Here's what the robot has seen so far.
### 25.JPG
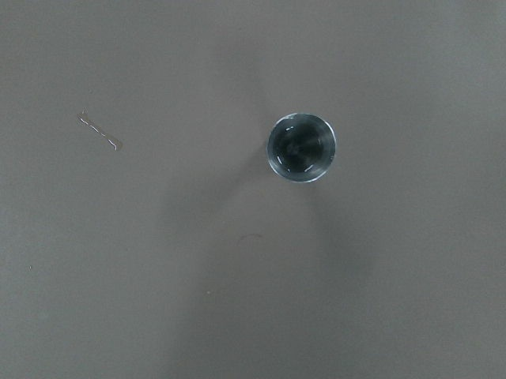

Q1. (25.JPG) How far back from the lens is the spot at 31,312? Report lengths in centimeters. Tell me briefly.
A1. 37.5cm.

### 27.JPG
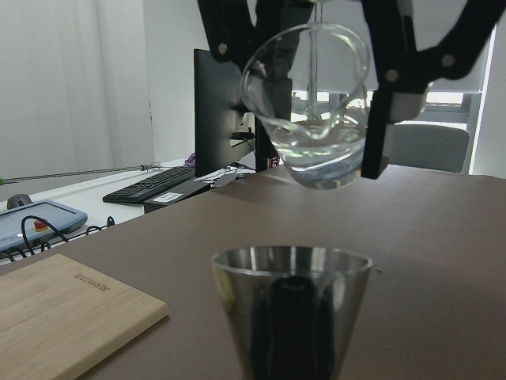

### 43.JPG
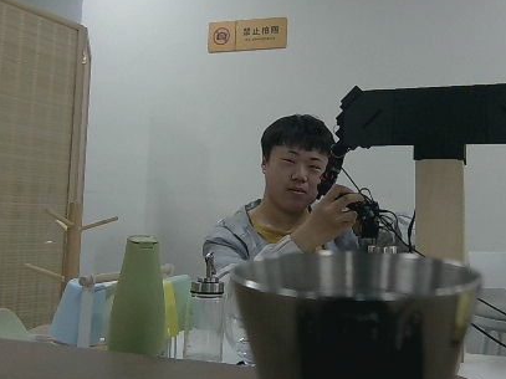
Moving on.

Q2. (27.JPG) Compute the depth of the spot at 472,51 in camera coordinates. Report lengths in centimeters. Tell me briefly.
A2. Depth: 12.7cm.

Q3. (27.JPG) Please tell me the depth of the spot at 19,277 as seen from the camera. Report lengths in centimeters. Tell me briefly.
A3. 50.7cm or so.

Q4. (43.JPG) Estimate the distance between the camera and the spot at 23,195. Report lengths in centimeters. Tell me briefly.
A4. Somewhere near 190.3cm.

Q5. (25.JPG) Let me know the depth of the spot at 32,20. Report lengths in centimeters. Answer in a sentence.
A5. I'd say 34.8cm.

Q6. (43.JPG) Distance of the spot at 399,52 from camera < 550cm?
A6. yes

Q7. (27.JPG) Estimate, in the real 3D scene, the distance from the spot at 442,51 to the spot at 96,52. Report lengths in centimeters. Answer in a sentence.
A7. It comes to 264.0cm.

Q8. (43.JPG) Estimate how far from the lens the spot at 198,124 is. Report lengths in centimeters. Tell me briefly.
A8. Close to 281.4cm.

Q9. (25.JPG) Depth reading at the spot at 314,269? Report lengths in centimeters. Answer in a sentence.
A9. The spot at 314,269 sits about 37.2cm away.

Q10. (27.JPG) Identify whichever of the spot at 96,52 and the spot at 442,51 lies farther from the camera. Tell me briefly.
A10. The spot at 96,52.

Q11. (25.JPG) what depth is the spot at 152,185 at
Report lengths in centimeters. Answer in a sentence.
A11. I'd estimate 36.3cm.

